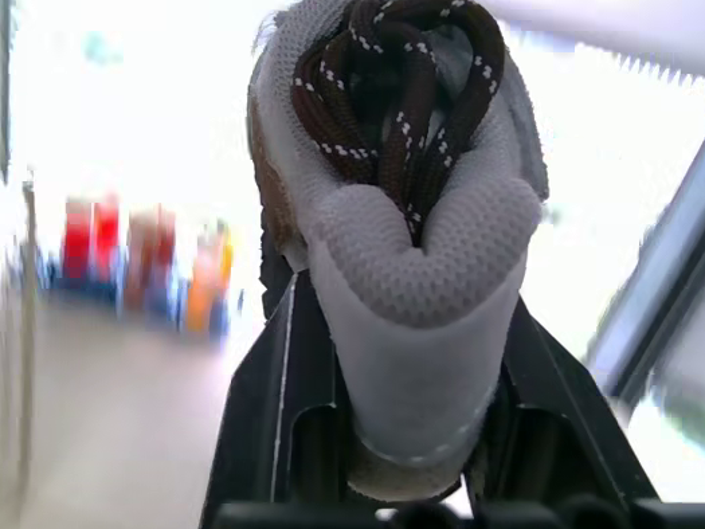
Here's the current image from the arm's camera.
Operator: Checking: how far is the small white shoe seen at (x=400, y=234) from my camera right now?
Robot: 6.2 cm
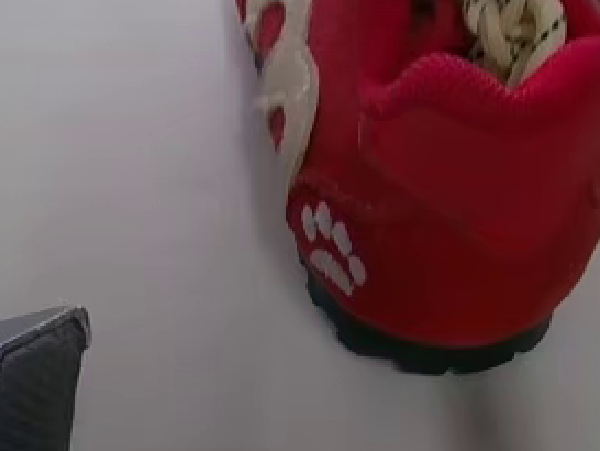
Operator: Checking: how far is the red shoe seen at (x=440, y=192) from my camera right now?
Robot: 13.3 cm
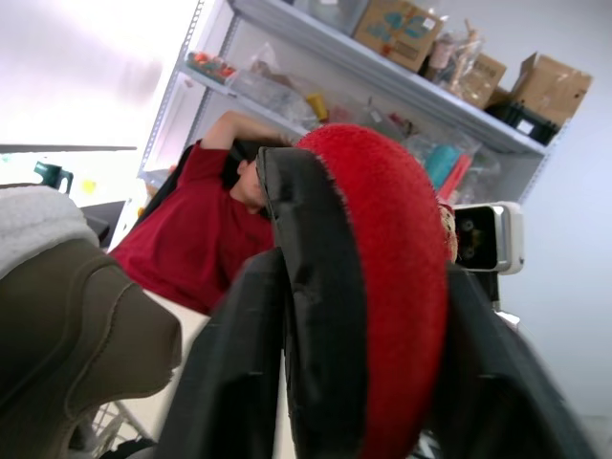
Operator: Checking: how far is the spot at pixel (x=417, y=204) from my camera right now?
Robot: 6.8 cm
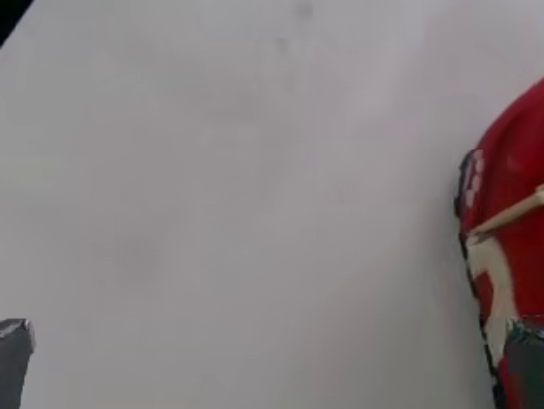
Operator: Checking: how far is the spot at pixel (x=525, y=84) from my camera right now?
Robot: 20.6 cm
